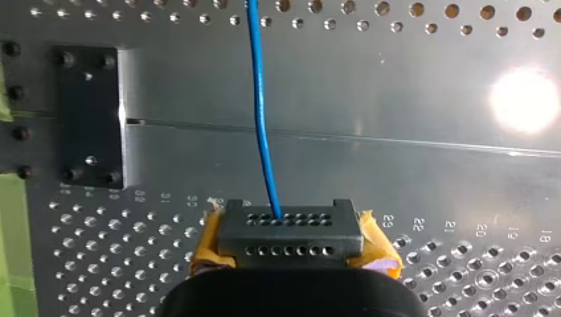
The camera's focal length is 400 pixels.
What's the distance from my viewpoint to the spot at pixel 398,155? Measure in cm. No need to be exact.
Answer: approximately 26 cm
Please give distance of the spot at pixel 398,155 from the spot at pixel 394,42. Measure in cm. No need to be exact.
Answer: approximately 7 cm
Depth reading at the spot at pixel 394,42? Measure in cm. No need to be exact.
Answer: approximately 24 cm
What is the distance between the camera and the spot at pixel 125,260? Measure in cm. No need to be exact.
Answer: approximately 31 cm
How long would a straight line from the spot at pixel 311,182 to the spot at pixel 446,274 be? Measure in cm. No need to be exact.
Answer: approximately 11 cm
